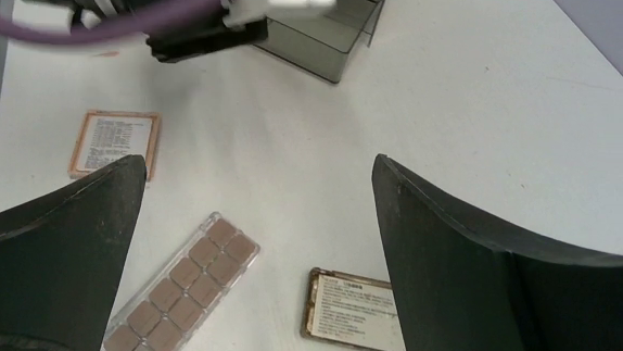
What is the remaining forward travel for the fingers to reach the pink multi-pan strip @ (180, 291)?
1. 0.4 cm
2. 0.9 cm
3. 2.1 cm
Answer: 3
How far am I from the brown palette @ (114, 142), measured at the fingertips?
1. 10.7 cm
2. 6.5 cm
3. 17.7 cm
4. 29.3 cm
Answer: 4
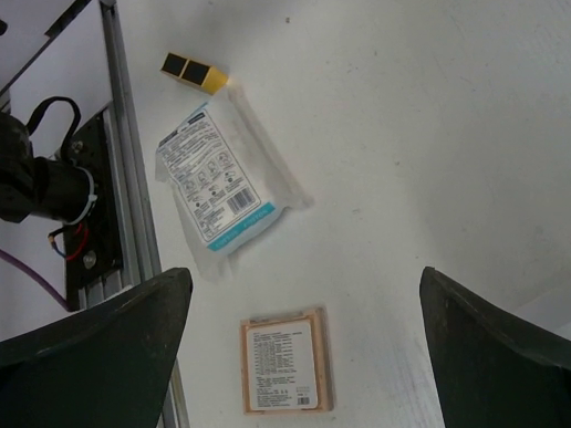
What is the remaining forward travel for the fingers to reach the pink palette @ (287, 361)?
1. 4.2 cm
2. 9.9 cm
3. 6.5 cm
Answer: 1
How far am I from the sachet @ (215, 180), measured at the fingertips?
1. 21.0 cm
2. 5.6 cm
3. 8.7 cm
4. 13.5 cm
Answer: 1
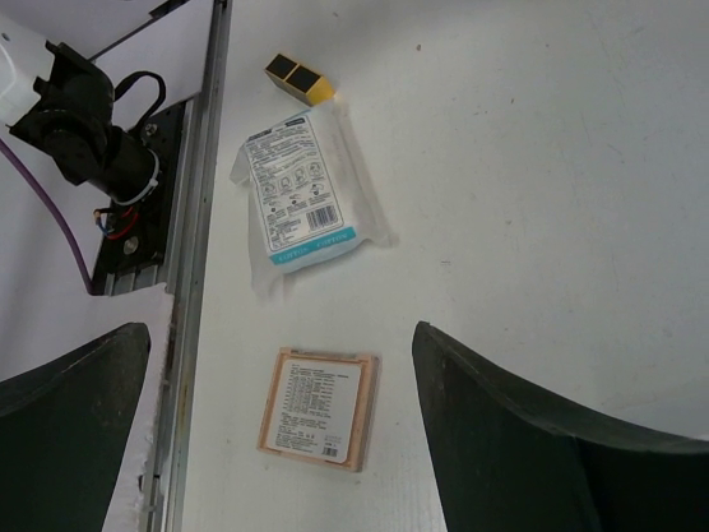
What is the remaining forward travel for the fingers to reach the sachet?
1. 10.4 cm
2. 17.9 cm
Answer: 2
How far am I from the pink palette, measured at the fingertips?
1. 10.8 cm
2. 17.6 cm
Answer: 2
